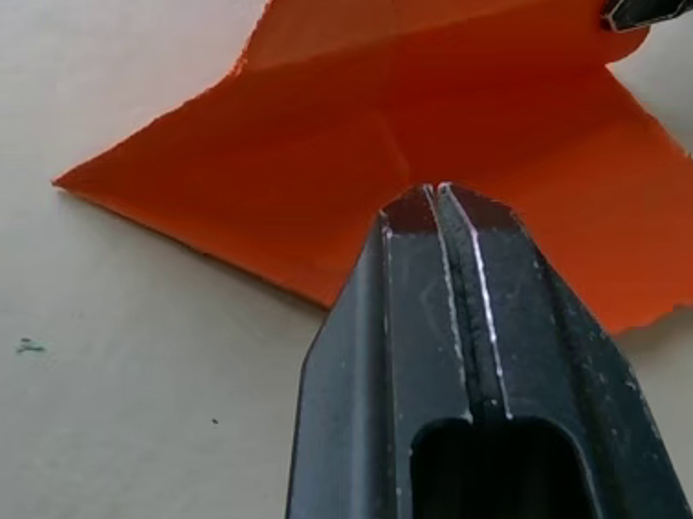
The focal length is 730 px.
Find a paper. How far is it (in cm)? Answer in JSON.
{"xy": [429, 46], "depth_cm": 15.2}
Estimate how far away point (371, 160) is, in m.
0.160
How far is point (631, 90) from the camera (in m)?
0.198
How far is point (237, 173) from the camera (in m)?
0.155
